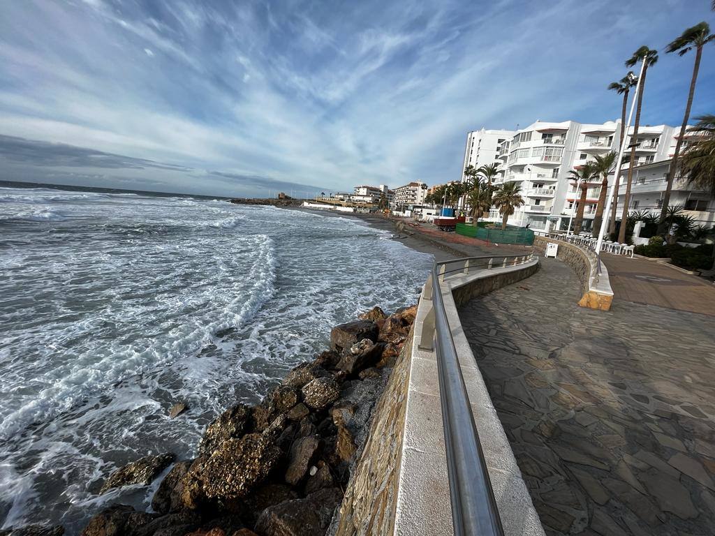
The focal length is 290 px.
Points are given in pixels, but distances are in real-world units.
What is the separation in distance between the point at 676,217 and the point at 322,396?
1286 inches

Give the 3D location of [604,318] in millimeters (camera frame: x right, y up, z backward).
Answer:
(5990, -1229, -6977)

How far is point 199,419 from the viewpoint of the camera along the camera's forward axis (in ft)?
17.8

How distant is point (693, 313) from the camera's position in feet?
26.3

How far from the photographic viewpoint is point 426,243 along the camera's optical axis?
32688mm

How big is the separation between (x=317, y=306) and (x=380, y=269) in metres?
7.97

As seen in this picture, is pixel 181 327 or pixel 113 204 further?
pixel 113 204

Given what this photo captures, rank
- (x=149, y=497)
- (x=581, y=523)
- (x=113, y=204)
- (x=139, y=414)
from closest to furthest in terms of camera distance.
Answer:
1. (x=581, y=523)
2. (x=149, y=497)
3. (x=139, y=414)
4. (x=113, y=204)

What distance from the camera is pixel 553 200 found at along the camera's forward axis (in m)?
44.7

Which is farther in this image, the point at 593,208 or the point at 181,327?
the point at 593,208

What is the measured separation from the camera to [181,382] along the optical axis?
639cm

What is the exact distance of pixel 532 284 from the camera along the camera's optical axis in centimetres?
1058

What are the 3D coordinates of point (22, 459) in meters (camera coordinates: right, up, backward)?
(-5.22, -2.99, -4.48)

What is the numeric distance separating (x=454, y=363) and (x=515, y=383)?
2818mm

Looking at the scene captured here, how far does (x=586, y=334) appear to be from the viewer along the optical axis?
5.90 m

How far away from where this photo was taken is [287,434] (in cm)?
469

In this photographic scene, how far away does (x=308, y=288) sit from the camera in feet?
43.9

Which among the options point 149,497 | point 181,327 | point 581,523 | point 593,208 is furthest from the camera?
point 593,208

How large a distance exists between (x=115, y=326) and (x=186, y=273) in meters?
6.19

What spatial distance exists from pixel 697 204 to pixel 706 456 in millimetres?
39198

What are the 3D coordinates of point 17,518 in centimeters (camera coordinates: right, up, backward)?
(-441, -325, -372)

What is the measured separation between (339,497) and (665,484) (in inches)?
125

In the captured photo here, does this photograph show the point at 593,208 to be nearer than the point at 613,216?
No
